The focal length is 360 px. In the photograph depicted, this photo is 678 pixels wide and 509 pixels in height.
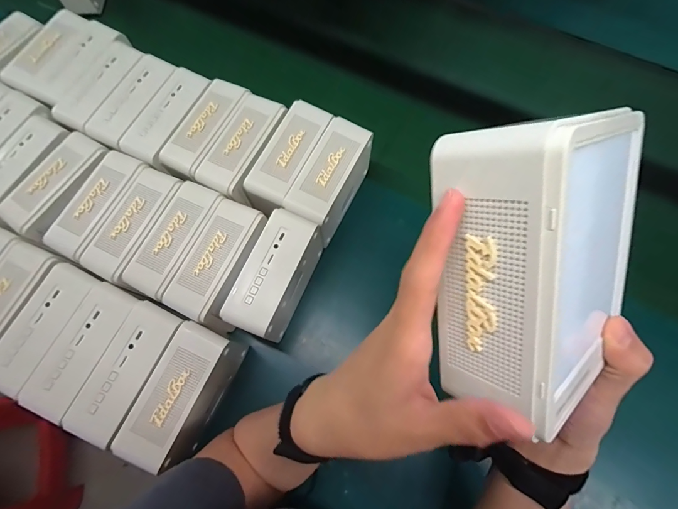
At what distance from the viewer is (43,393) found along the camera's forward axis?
355mm

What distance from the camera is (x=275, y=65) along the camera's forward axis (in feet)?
2.97

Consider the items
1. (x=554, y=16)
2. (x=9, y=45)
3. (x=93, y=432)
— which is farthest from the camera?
(x=554, y=16)

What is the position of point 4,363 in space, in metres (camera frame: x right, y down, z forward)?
(-0.340, 0.111, 0.367)

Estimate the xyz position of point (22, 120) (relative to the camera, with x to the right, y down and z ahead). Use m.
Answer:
(-0.404, -0.171, 0.462)

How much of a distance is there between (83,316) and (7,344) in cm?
8.0

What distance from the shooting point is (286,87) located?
91.6cm

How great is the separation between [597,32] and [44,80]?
944 mm

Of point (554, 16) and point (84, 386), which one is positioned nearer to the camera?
point (84, 386)

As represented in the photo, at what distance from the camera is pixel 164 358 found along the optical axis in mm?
364

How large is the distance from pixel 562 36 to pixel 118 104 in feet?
2.67

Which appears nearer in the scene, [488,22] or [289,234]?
[289,234]

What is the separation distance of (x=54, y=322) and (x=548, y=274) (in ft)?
1.48

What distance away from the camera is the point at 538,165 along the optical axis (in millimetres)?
127

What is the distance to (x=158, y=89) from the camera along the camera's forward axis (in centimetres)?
46.6

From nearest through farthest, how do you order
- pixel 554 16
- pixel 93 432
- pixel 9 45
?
pixel 93 432 < pixel 9 45 < pixel 554 16

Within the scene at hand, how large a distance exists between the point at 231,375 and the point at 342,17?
795 millimetres

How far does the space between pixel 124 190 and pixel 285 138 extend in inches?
7.83

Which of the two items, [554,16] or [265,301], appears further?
[554,16]

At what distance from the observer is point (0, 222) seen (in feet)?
1.37

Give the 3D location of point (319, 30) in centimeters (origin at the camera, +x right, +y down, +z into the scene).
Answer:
(-4.6, -52.3, 84.4)

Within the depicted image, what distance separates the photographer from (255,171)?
0.43m

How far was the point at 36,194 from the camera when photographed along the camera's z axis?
42.2cm
